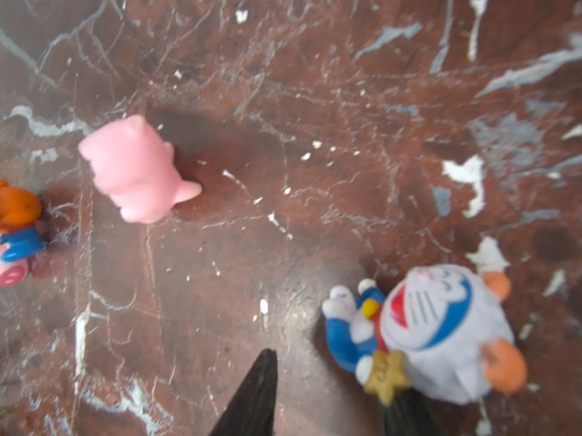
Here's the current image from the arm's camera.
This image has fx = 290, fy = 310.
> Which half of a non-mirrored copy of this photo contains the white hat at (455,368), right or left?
right
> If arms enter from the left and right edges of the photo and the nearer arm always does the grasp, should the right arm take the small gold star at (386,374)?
yes
